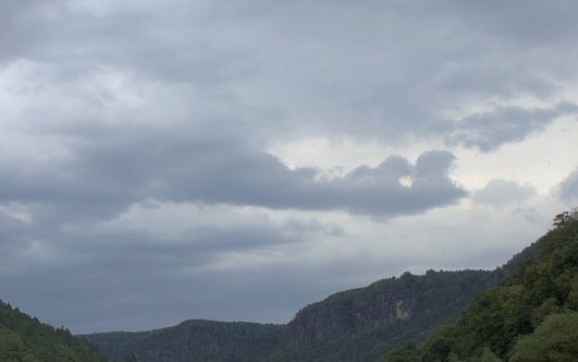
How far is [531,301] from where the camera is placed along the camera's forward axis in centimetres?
7897

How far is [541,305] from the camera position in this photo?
72.8 metres

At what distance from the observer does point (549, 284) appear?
76.0 meters

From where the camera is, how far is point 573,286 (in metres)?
63.7
